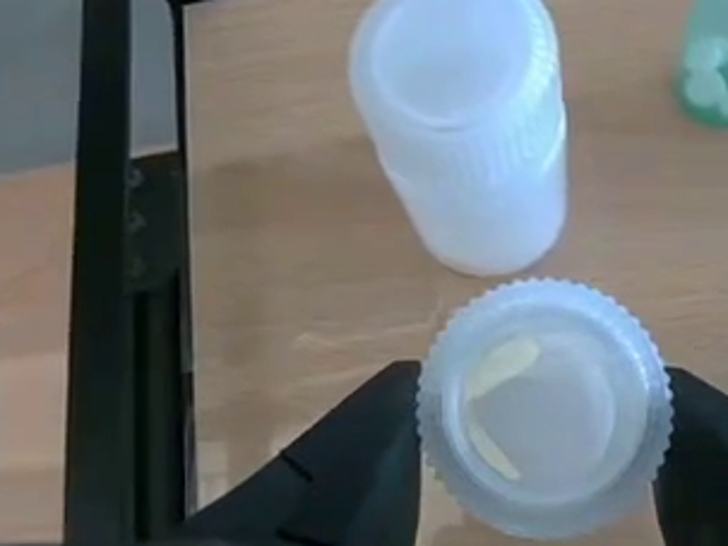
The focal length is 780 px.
Operator: Not the length, the width: how wide is the white cap at pixel (x=544, y=410) (cm)? Leave out the unit.
Robot: 3.0
Operator: What depth does the camera see the black post at pixel (x=130, y=215) at (cm)? Leave out the unit.
Robot: 14.6
Operator: Looking at this photo, what's the depth of the white cap at pixel (x=544, y=410) (cm)? Leave out the unit.
Robot: 9.5
